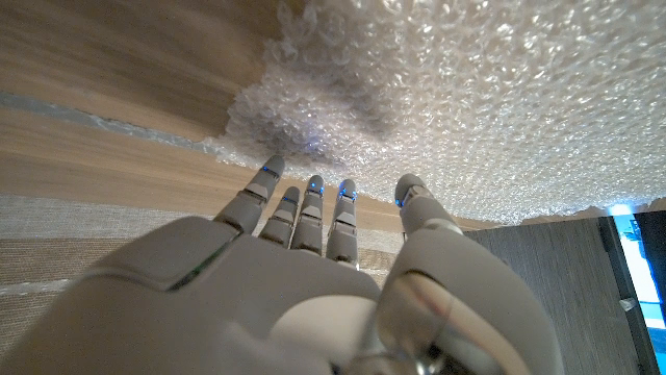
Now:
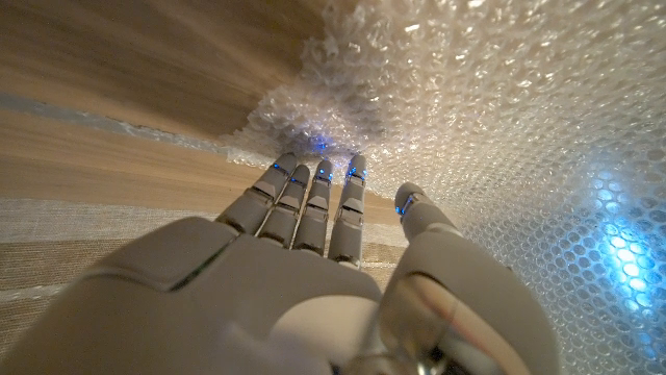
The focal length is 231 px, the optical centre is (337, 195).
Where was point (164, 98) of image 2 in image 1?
[128, 89]
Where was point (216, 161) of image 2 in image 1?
[194, 159]
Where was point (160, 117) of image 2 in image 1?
[129, 110]
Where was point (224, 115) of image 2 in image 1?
[192, 108]
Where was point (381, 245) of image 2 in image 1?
[379, 251]
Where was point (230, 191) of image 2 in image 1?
[218, 191]
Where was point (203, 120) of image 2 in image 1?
[172, 113]
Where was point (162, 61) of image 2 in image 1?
[116, 49]
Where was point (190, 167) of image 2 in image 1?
[172, 164]
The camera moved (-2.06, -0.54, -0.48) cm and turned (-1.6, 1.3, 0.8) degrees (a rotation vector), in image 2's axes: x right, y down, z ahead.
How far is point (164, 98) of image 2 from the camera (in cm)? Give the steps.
In image 1: (128, 89)
Lens distortion: small, but non-square pixels can throw off triangulation
Depth ≈ 11.5 cm
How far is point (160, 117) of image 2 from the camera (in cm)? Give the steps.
In image 1: (129, 110)
Lens distortion: small
With the camera's turn undone = (129, 110) rotated by (1.6, -1.3, -0.8) degrees = (116, 104)
Parallax in x = 116 - 160 = -44 px
Pixels from centre = 116 - 337 = -221 px
Depth = (focal length * move right - pixels from centre * move ahead) / parallax = (231 * (-2.06) - (-221) * (-0.48)) / (-44) = (-475.86 - 106.08) / (-44) = -581.94 / (-44) = 13.2 cm
